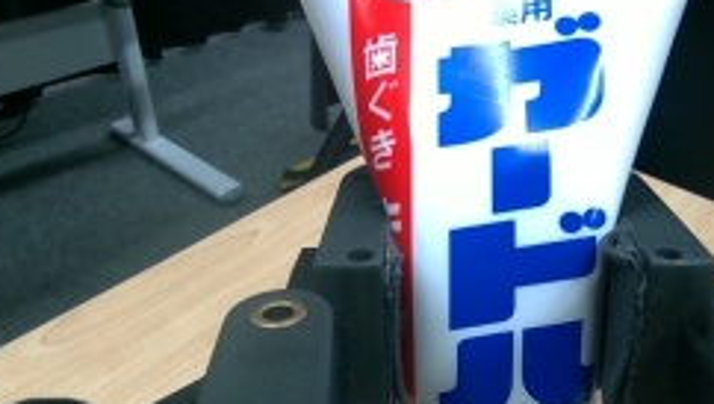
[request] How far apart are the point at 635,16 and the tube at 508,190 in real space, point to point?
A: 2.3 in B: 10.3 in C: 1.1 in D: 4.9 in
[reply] C
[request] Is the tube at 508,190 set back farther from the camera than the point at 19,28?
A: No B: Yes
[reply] A
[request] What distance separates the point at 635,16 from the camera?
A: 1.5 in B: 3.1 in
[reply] B
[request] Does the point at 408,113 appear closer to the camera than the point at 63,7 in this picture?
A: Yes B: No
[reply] A
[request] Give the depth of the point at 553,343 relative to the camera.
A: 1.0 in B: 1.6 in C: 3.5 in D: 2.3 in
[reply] C
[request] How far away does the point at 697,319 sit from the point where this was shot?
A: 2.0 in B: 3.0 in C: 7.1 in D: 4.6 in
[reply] B
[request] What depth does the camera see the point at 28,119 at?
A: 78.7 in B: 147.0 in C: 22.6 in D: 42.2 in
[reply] A
